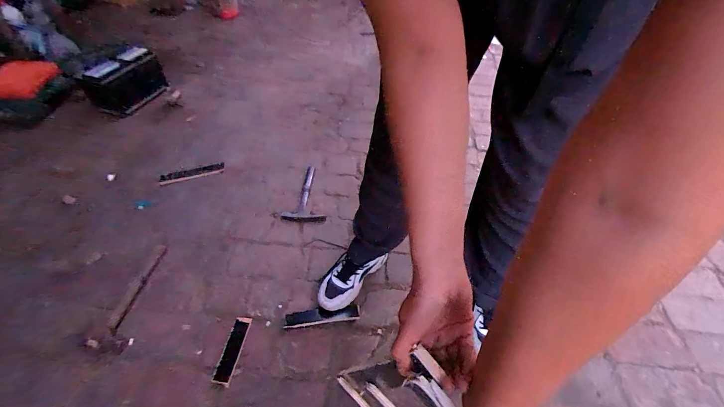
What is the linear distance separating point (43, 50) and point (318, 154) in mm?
1394

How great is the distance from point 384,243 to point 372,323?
0.750 ft

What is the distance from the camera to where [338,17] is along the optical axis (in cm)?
228.9

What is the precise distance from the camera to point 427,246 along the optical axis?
0.32 m

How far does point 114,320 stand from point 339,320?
1.973ft

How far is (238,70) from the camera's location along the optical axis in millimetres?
1922

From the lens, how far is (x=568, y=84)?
440mm

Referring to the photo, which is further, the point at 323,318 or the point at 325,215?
the point at 325,215

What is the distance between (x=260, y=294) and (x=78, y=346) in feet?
1.43

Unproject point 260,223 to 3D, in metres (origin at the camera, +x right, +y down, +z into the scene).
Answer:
(-0.345, 0.067, 1.060)

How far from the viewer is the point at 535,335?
0.710 feet

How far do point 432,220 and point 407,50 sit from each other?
16.3 centimetres

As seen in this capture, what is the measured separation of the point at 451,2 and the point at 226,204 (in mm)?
1025

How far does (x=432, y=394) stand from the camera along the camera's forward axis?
307 millimetres

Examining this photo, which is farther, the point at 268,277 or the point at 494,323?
the point at 268,277

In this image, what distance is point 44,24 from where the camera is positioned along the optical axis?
1.45 meters

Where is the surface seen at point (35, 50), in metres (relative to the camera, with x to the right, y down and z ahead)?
(-1.473, -0.691, 1.412)

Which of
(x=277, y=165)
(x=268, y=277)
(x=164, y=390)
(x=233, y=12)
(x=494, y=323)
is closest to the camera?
(x=494, y=323)

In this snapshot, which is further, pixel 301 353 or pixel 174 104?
pixel 174 104

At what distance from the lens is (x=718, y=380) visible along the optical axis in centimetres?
84.6

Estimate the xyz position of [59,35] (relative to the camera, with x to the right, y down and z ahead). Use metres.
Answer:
(-1.485, -0.825, 1.536)

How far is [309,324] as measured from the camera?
2.833 ft

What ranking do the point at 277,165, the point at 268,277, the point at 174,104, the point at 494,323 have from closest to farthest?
the point at 494,323
the point at 268,277
the point at 277,165
the point at 174,104
